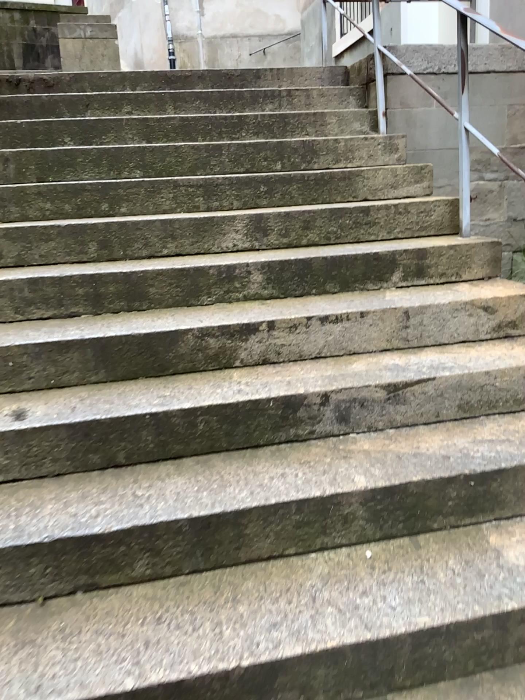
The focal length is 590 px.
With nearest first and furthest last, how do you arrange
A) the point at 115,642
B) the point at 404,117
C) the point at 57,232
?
the point at 115,642, the point at 57,232, the point at 404,117

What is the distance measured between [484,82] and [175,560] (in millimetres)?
3452

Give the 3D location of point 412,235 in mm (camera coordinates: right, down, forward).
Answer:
(726, -513, 2807)

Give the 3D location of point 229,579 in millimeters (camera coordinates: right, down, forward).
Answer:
(-80, 599, 1479)

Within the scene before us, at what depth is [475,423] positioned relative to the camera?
73.8 inches

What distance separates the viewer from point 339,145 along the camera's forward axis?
10.9 ft

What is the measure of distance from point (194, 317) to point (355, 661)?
1.21 meters

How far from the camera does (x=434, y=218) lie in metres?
2.82

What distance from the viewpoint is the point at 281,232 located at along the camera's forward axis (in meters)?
2.64

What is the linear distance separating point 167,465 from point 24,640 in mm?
576

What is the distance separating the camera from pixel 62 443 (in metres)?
1.68

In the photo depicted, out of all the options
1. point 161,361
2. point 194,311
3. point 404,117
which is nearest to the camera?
point 161,361

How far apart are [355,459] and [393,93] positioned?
264 cm

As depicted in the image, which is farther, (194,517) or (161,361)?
(161,361)

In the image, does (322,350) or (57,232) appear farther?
(57,232)

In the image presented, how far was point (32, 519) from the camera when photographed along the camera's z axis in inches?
57.9

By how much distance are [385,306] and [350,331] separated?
159mm

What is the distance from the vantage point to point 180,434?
1741 millimetres

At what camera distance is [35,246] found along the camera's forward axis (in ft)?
7.97

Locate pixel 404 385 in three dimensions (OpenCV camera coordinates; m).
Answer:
(0.46, 0.14, 1.87)

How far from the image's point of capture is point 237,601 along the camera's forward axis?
1.38 meters

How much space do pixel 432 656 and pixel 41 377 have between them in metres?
1.37
